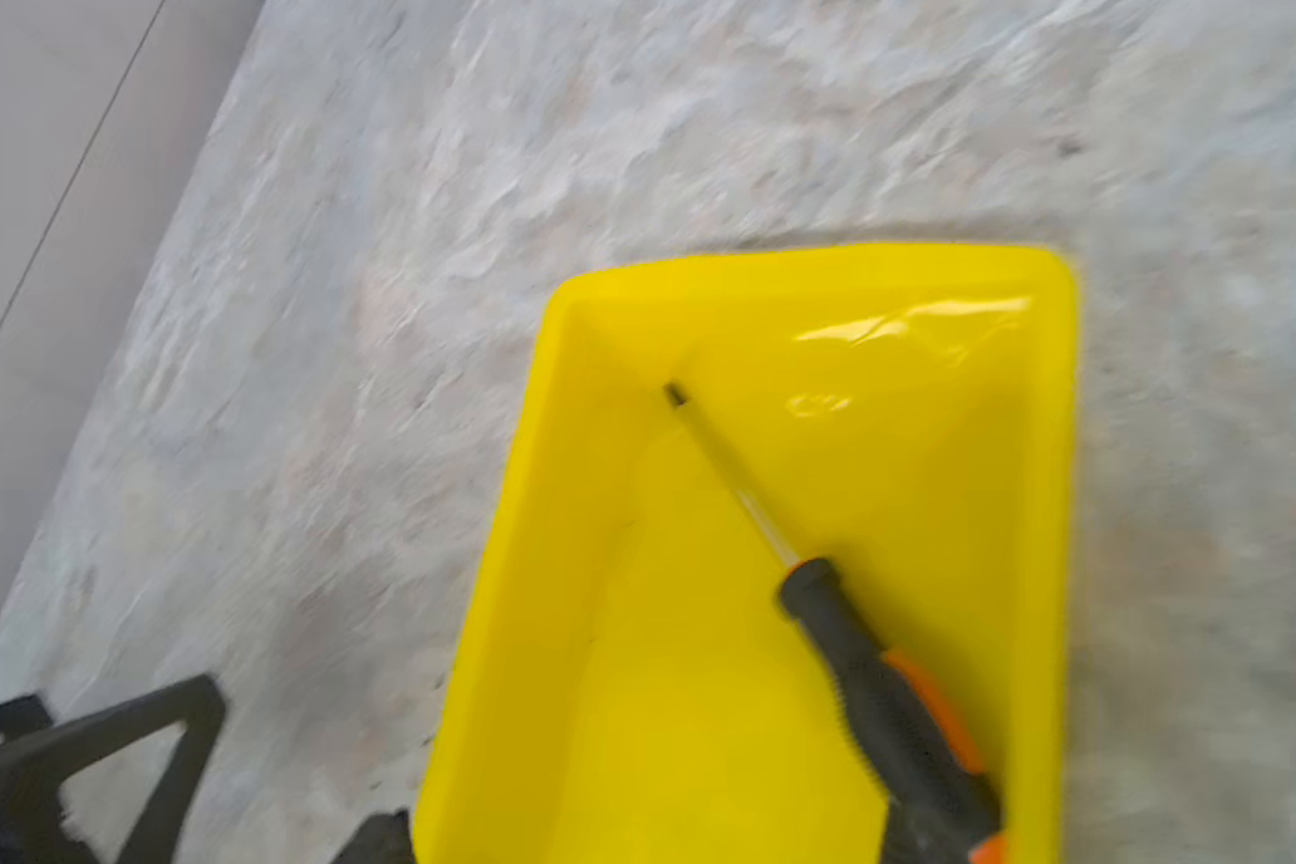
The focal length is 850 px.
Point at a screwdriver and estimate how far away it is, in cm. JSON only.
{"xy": [875, 686], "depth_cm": 26.8}
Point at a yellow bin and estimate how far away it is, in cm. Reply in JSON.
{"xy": [511, 612], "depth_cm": 29.7}
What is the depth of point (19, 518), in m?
0.570
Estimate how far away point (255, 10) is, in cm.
74.5
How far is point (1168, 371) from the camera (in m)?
0.282
